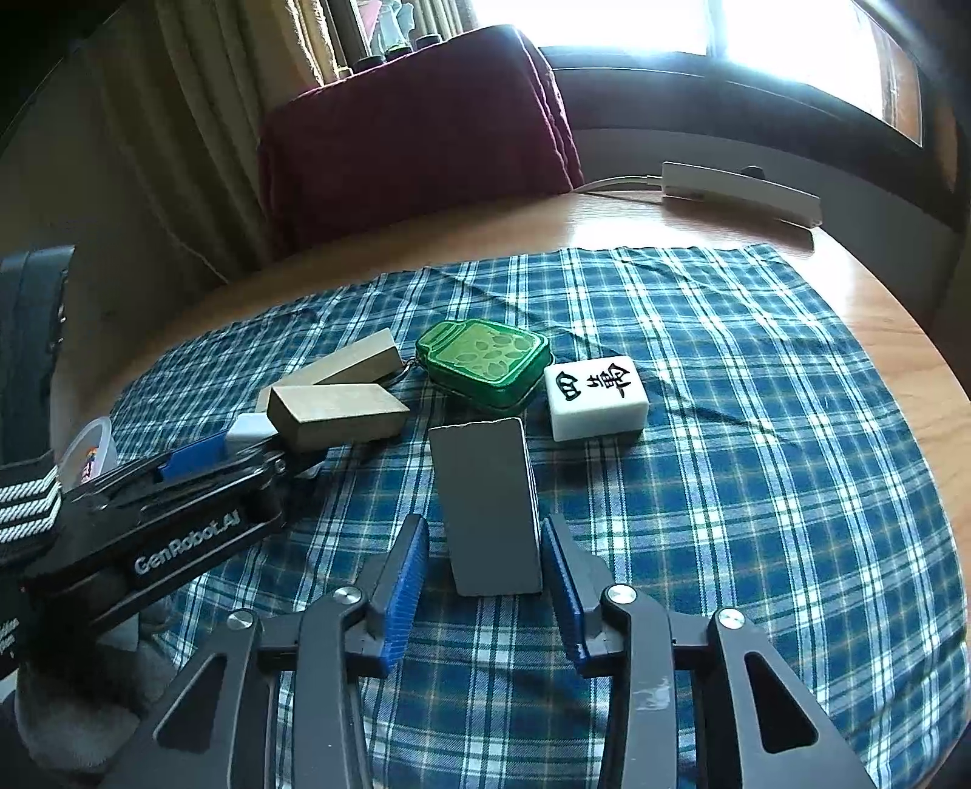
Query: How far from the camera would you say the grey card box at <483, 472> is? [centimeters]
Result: Roughly 11.2 cm.
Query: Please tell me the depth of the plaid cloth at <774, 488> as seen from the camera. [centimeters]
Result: Roughly 11.6 cm.
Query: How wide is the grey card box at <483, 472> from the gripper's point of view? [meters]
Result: Roughly 0.030 m.
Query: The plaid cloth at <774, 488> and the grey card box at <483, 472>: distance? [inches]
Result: Roughly 4.6 in.
